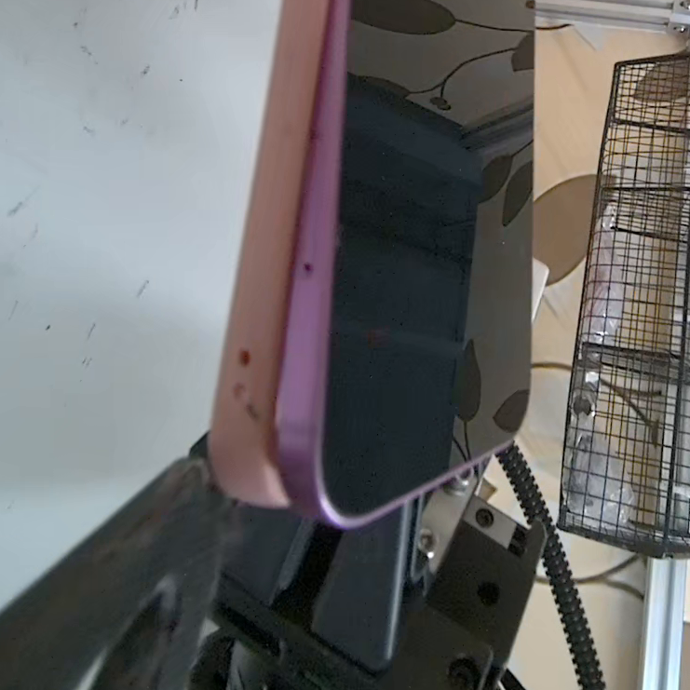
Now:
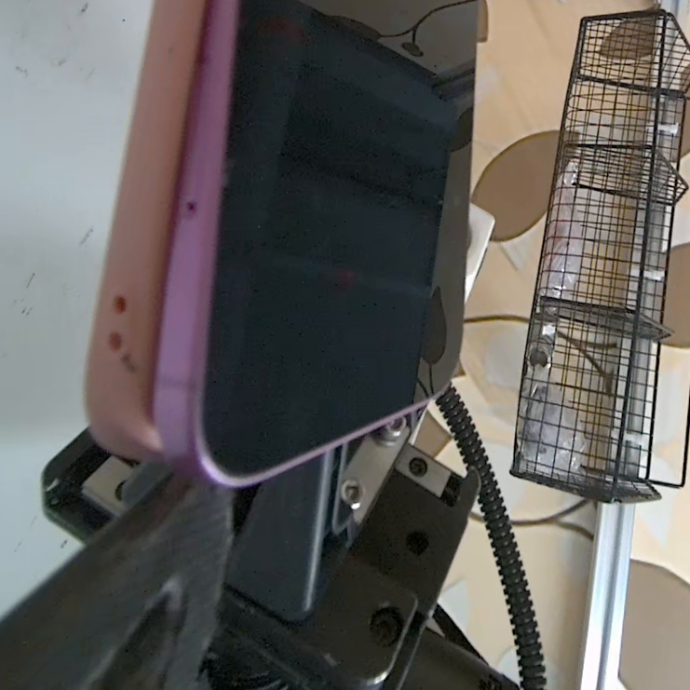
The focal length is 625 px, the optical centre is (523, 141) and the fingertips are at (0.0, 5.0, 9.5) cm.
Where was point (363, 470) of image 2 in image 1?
[436, 519]
